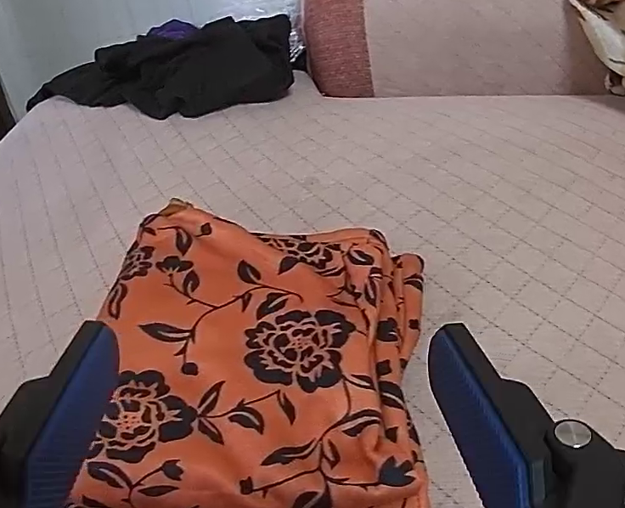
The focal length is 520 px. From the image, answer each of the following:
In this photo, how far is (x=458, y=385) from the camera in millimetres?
105

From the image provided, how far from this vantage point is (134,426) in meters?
0.29

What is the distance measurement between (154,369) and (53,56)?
118.5 centimetres

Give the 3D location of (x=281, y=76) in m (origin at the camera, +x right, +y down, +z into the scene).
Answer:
(-0.044, -0.261, 0.738)

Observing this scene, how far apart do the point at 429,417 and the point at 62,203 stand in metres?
0.51

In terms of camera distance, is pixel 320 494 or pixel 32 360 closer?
pixel 320 494

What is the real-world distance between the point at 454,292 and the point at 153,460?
283mm

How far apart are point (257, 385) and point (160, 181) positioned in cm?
38.0

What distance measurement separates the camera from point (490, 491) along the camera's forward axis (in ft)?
0.28

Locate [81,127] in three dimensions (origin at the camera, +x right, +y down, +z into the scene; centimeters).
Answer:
(-37.3, -20.0, 76.5)

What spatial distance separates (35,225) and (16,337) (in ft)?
0.65

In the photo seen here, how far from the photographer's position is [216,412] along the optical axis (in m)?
0.31

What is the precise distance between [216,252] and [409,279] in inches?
6.24

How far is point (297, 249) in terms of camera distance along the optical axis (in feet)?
1.42

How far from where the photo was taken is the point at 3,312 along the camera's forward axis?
18.25 inches

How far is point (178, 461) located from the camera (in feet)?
0.90

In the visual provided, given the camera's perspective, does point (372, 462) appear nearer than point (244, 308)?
Yes

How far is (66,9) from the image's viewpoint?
1083 millimetres

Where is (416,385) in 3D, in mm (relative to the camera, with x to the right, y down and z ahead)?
(77, 98, 373)

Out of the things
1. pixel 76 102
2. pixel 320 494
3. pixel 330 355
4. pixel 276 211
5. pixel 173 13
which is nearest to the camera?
pixel 320 494

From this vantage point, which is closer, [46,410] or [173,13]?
[46,410]

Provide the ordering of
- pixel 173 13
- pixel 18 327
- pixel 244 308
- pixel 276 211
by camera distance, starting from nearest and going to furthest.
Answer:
pixel 244 308 < pixel 18 327 < pixel 276 211 < pixel 173 13

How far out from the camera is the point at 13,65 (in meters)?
1.16
